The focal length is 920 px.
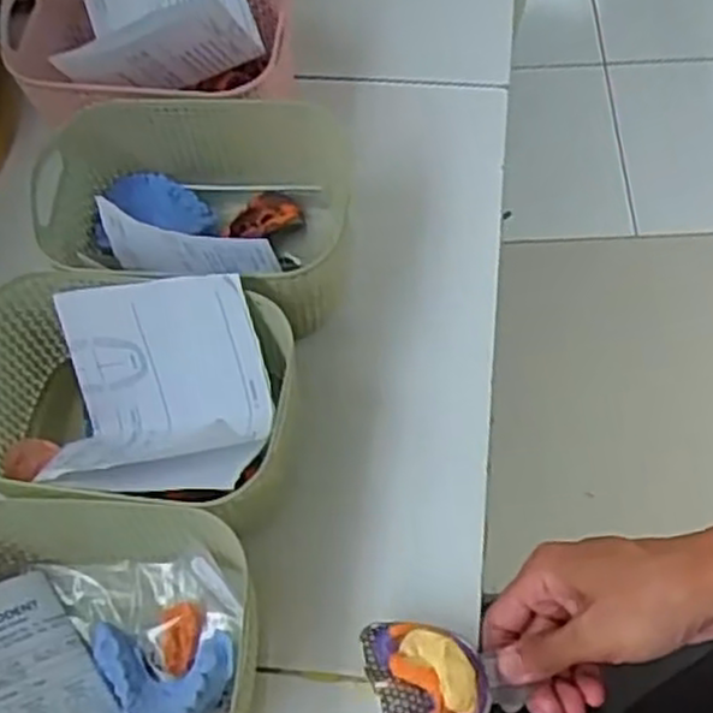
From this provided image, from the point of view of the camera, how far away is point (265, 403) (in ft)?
1.612

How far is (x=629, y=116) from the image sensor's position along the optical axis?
6.175ft

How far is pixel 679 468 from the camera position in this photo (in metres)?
1.641

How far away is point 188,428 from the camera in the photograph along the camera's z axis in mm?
507

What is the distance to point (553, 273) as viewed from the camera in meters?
1.555

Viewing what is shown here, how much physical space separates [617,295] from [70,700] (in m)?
1.317

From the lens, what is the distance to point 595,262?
1548mm

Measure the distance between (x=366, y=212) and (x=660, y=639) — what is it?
0.987 ft

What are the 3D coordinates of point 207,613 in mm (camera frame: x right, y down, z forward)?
(-75, 130, 459)

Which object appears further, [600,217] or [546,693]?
[600,217]

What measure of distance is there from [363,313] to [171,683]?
0.239 meters

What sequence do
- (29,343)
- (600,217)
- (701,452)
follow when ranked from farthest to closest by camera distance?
(600,217) > (701,452) > (29,343)

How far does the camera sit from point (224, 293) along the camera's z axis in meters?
0.466

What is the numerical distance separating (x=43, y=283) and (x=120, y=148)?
0.122 meters

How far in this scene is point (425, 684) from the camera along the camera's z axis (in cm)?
42.8

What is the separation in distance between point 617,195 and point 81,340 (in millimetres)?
1747

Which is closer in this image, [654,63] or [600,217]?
[654,63]

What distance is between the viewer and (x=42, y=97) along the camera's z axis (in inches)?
21.92

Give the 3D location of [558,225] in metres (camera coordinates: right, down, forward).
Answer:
(0.450, -0.292, 2.046)

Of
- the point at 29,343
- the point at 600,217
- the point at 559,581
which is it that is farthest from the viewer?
the point at 600,217

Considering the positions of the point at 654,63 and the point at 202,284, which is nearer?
the point at 202,284

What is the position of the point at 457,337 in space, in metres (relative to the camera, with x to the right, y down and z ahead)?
(0.062, -0.012, 0.563)

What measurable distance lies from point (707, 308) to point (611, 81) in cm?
50.4
